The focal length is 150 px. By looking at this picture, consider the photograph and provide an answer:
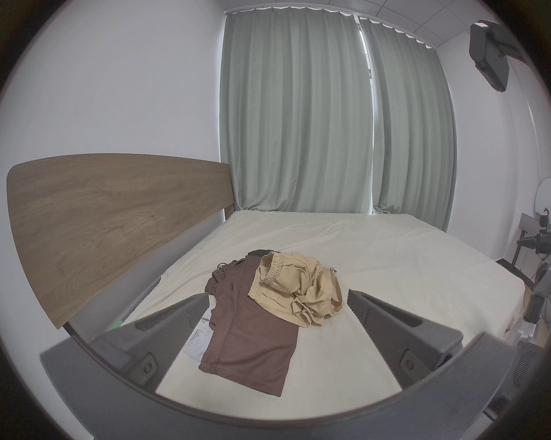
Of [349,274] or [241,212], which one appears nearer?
[349,274]

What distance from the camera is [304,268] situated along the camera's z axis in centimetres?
39.6

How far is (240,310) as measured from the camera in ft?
1.088

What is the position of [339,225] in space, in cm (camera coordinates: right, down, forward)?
(48.7, 3.8, 107.2)

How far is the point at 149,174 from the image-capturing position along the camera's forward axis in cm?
47.9

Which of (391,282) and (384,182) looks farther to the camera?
(384,182)

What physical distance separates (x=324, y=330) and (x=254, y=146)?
4.698 feet

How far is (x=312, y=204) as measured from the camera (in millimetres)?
1481

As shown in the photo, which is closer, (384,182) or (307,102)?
(307,102)

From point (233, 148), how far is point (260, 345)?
1.440 m

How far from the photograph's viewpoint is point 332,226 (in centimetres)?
105.9

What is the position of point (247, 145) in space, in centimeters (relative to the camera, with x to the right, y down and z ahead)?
(-26.2, -70.1, 128.6)

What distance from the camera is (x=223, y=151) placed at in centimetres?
130.9

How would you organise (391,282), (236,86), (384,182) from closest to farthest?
1. (391,282)
2. (236,86)
3. (384,182)

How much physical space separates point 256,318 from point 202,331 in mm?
136

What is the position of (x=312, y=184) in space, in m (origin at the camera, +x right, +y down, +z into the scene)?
(0.365, -0.349, 1.413)

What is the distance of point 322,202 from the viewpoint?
1456 millimetres

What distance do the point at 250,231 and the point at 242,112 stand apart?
3.681ft

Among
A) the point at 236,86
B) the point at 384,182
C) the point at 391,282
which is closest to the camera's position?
the point at 391,282

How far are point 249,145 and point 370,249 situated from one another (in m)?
1.284

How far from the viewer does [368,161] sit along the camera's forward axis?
1.263 m

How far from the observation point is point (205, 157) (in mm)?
1067

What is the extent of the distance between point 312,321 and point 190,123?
126.4 centimetres
